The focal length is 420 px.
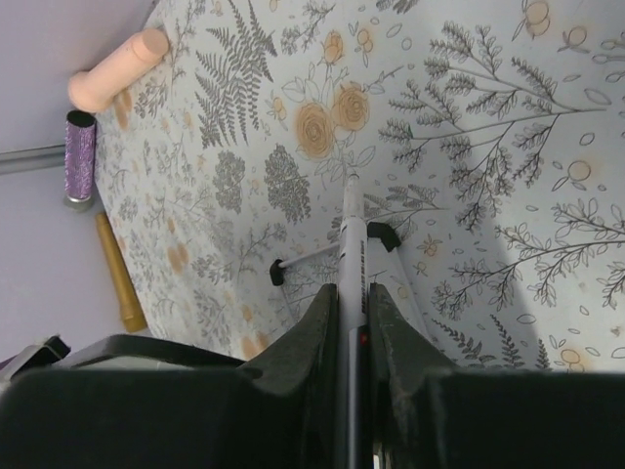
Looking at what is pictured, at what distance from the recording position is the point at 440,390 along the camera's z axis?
32 millimetres

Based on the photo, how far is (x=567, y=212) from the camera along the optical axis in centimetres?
18.1

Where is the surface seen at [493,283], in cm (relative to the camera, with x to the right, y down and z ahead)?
(9.9, 2.7, 22.1)

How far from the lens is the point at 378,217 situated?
0.274 metres

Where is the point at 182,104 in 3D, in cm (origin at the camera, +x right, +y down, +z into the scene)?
(-12.9, -13.1, 44.0)

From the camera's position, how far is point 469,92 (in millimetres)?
203

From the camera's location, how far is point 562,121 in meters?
0.173

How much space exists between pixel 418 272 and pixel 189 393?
0.239 m

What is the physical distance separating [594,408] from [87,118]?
2.446ft

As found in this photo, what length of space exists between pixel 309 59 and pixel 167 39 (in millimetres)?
210

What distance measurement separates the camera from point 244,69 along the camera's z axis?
34.2cm

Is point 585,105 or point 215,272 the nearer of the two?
point 585,105

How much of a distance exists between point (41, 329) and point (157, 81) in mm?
546

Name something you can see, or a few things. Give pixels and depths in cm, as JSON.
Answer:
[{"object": "white marker", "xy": [353, 244], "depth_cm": 14.6}]

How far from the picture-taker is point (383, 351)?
84mm

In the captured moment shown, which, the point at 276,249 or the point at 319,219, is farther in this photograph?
the point at 276,249

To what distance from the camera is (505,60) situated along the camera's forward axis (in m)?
0.184

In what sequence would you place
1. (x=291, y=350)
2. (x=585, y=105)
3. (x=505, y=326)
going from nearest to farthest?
(x=291, y=350), (x=585, y=105), (x=505, y=326)
